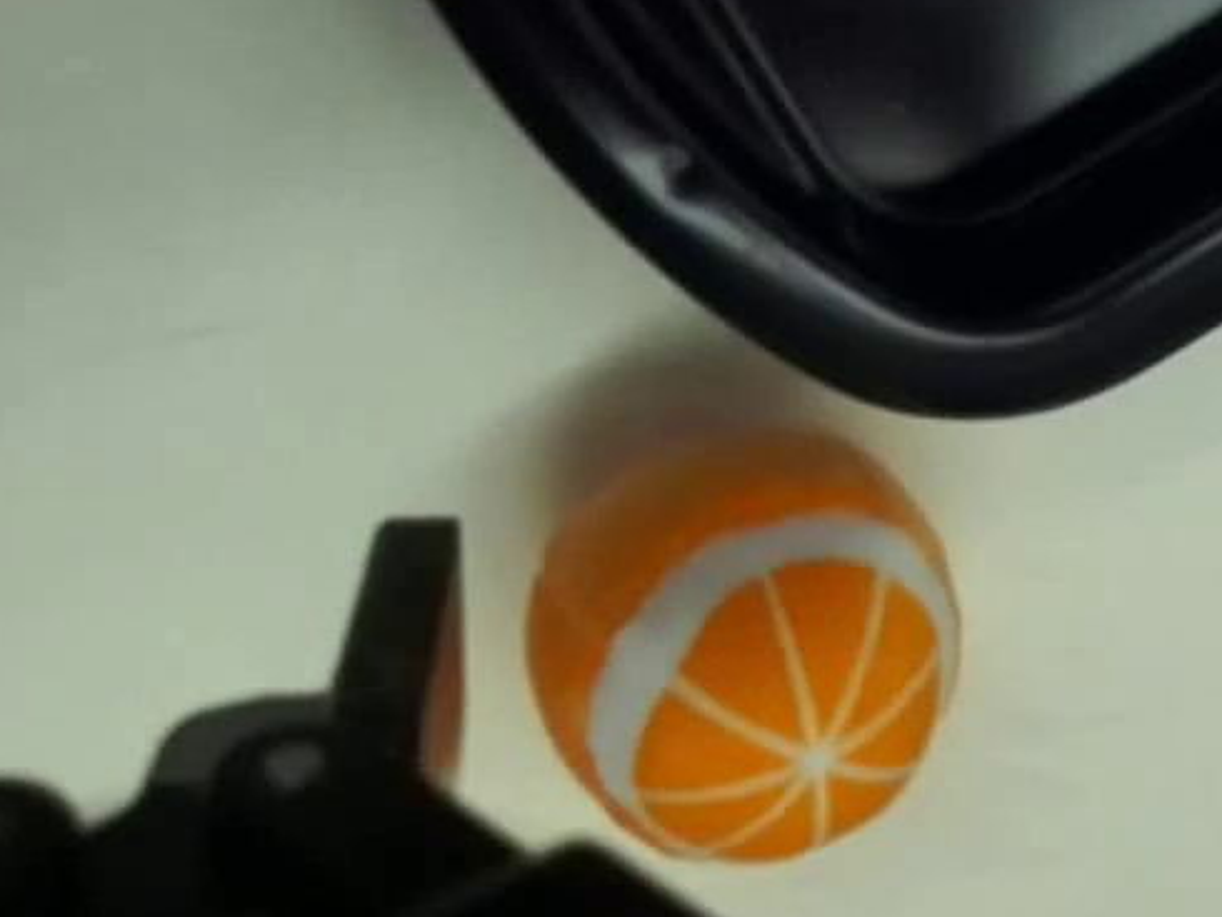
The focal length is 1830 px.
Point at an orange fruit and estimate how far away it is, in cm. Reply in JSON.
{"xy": [745, 618], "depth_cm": 21.3}
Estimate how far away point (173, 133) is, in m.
0.235
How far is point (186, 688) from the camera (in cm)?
26.3
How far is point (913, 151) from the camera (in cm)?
23.8
